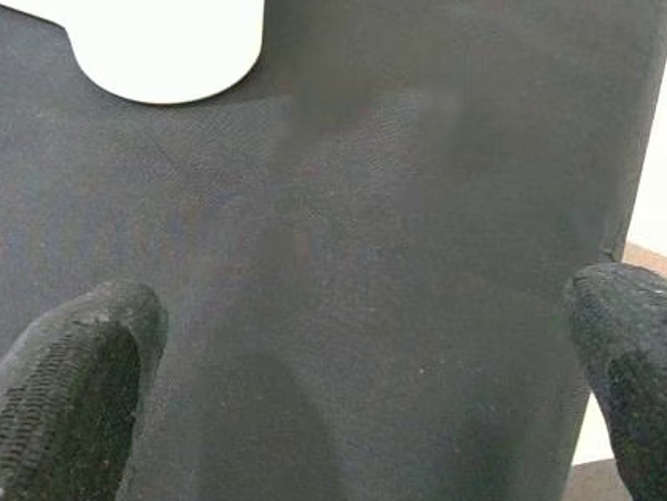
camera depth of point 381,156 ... 0.21 metres
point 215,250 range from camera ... 0.18 metres
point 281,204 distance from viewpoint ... 0.20 metres
